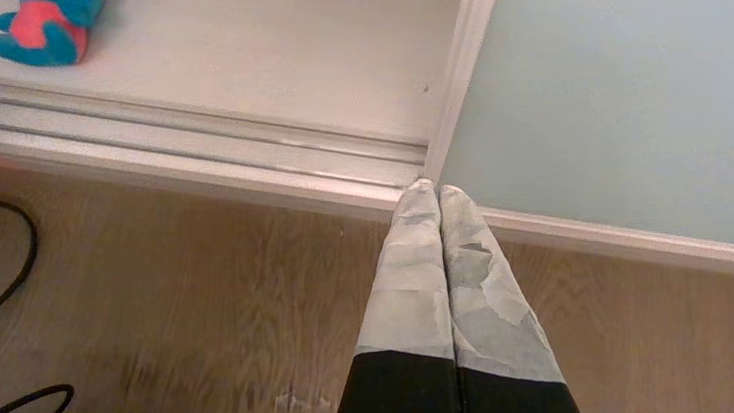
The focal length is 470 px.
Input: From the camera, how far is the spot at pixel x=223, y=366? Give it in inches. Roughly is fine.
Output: 25 in
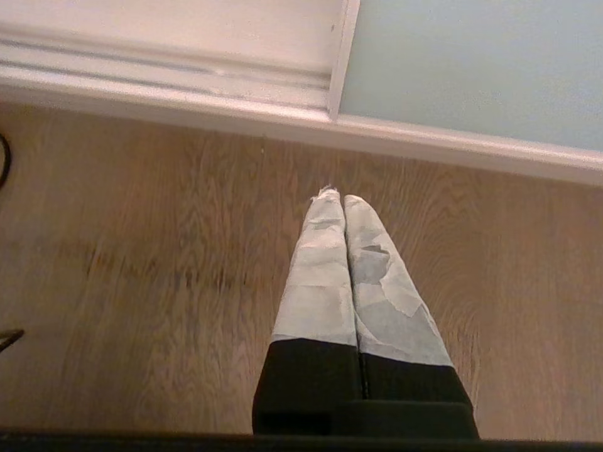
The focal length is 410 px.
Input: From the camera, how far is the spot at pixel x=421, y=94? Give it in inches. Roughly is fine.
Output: 23 in
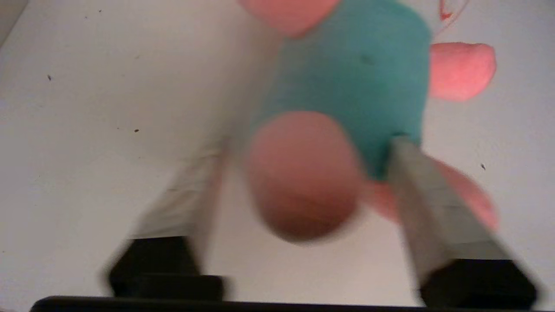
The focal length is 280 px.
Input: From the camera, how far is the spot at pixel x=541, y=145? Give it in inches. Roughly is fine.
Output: 8 in
